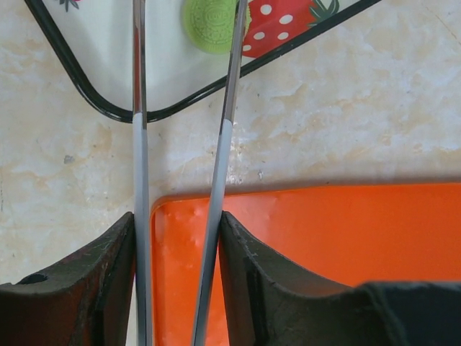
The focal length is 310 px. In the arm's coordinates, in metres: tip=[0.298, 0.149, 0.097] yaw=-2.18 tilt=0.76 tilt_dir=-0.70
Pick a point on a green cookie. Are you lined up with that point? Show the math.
Green cookie: pixel (212, 24)
Where the gripper would land if lowered straight down: (171, 190)
Error right in the picture: about 0.026 m
Error up in the picture: about 0.112 m
Picture right, in the arm's axes = (cos(yaw), sin(yaw)) = (cos(-2.18), sin(-2.18)) = (-0.572, -0.820)
Picture up, in the arm's axes = (-sin(yaw), cos(yaw)) = (0.820, -0.572)
Move = error right * picture right + error up * picture up = 0.026 * (-0.572, -0.820) + 0.112 * (0.820, -0.572) = (0.077, -0.085) m
New position = tip + move = (0.298, 0.149) + (0.077, -0.085) = (0.375, 0.064) m
Distance to move = sqrt(0.077^2 + (-0.085)^2) = 0.115 m
Lined up (within 0.02 m)? 0.115 >= 0.02, so no
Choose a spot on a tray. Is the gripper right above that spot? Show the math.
Tray: pixel (127, 65)
Where the gripper would land if lowered straight down: (171, 190)
Error right in the picture: about -0.030 m
Error up in the picture: about 0.086 m
Picture right, in the arm's axes = (cos(yaw), sin(yaw)) = (cos(-2.18), sin(-2.18)) = (-0.572, -0.820)
Picture up, in the arm's axes = (-sin(yaw), cos(yaw)) = (0.820, -0.572)
Move = error right * picture right + error up * picture up = -0.030 * (-0.572, -0.820) + 0.086 * (0.820, -0.572) = (0.088, -0.025) m
New position = tip + move = (0.298, 0.149) + (0.088, -0.025) = (0.386, 0.124) m
Distance to move = sqrt(0.088^2 + (-0.025)^2) = 0.091 m
Lined up (within 0.02 m)? 0.091 >= 0.02, so no
